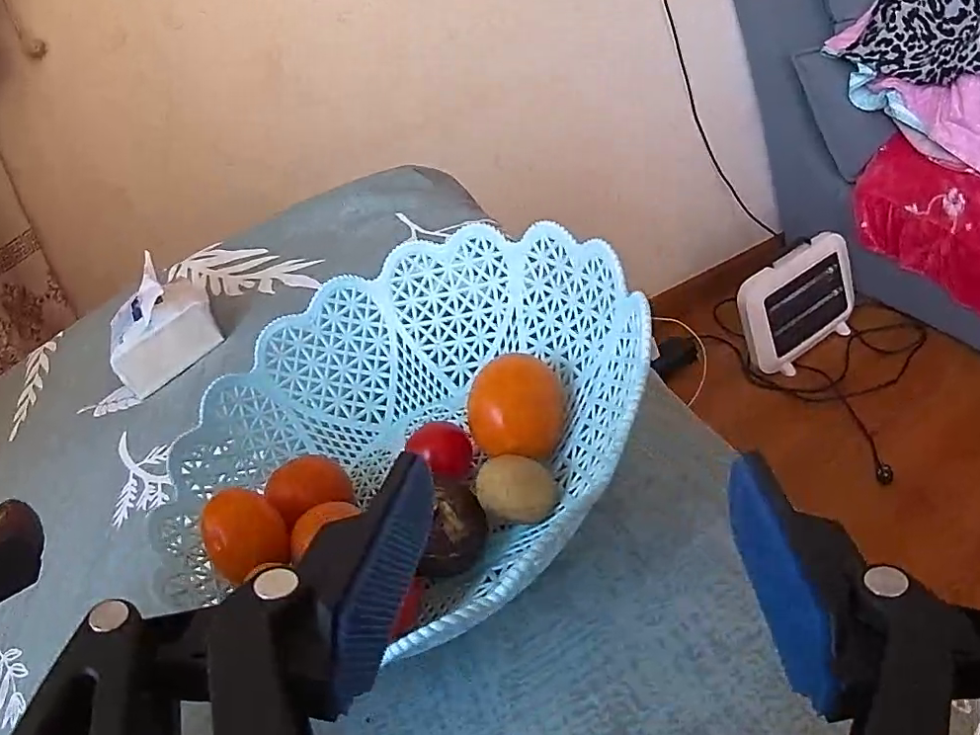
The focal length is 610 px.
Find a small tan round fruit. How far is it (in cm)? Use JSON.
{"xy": [519, 491], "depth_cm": 19.7}
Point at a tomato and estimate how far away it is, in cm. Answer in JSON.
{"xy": [442, 442], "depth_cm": 22.5}
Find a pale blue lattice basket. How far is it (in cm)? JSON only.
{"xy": [381, 357], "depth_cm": 29.4}
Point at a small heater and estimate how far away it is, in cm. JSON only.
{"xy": [792, 303], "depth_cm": 126.5}
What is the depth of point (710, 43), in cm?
136.9
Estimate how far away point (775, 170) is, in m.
1.528
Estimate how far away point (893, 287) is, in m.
1.292
